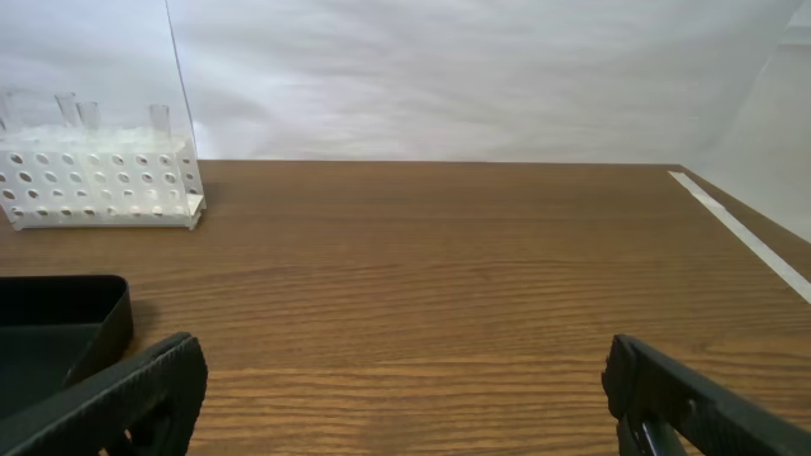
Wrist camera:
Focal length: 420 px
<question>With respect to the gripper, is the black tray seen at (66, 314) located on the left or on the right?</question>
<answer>Going by the photo, left.</answer>
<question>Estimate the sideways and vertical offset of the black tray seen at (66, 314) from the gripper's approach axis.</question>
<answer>It's 264 mm left and 133 mm down.</answer>
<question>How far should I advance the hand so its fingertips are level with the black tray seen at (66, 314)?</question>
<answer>That'd be 171 mm.</answer>
